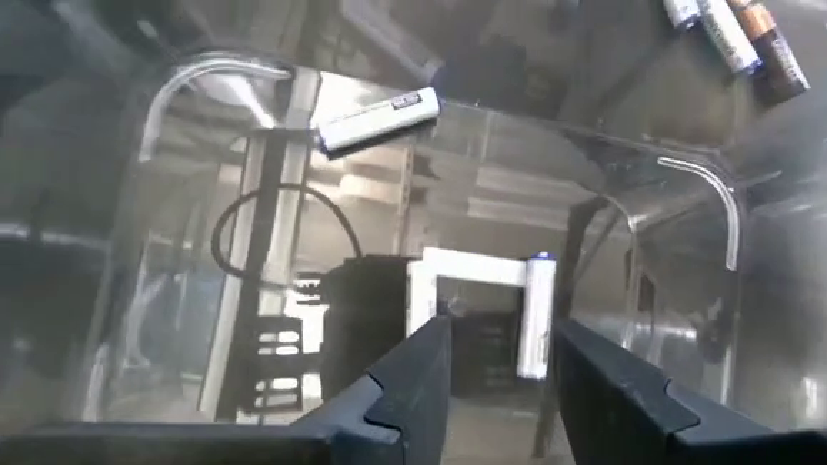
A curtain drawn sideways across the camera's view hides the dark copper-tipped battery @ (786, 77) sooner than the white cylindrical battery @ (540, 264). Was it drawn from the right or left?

right

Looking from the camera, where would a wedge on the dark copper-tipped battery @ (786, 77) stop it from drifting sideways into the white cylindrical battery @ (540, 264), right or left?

left

